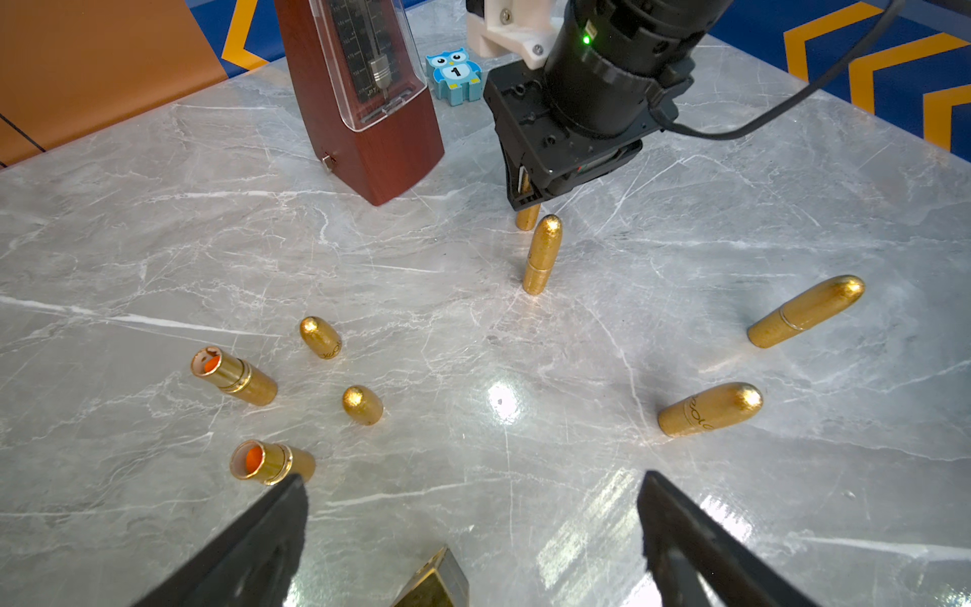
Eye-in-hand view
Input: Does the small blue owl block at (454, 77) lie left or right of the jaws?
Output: Should be left.
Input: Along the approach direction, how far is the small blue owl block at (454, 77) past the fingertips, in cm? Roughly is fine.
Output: I'd say 37 centimeters.
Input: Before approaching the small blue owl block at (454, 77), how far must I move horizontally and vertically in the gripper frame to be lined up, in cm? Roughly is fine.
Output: You'd move 2 centimeters to the left and 12 centimeters up.
